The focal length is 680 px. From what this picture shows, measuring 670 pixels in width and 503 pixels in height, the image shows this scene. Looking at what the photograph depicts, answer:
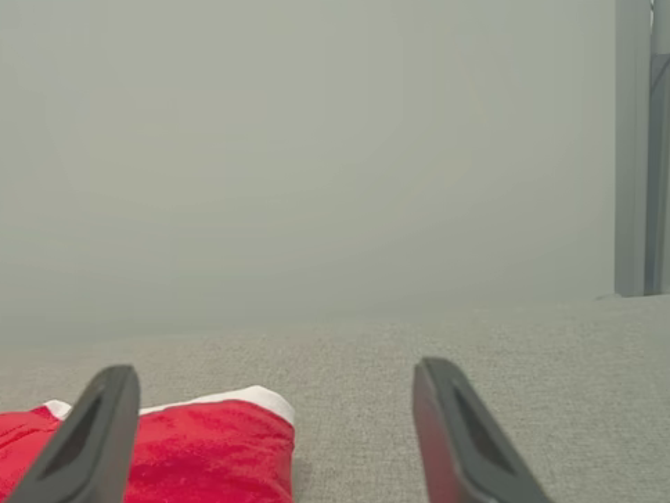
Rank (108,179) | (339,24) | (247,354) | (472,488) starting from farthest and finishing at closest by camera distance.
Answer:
(108,179)
(339,24)
(247,354)
(472,488)

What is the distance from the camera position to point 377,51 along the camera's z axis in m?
0.71

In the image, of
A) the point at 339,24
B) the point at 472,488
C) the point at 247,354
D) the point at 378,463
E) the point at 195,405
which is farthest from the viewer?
the point at 339,24

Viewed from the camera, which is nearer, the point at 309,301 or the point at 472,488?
the point at 472,488

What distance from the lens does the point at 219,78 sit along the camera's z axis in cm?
73.3

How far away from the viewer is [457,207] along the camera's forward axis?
2.460 ft

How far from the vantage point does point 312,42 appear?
71.2 centimetres

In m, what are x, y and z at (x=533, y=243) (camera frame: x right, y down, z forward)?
(0.209, -0.007, 0.756)

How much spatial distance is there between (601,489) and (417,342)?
0.18 m

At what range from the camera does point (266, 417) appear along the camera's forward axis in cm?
29.4

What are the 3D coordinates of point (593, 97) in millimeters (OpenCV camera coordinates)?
(245, -145, 702)

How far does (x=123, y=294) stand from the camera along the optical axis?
0.83m

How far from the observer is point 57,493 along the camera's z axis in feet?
0.25

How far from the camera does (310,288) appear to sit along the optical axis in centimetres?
80.2

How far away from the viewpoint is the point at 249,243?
0.79 meters

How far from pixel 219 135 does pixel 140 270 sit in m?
0.20

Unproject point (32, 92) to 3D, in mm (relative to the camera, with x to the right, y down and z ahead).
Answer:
(-340, -179, 759)

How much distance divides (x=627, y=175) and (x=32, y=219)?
0.67 meters

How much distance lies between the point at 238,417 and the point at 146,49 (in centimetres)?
54.9

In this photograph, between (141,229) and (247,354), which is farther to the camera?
(141,229)

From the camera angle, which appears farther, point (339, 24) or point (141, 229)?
point (141, 229)

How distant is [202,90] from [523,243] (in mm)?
379

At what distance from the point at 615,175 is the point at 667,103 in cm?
7.9
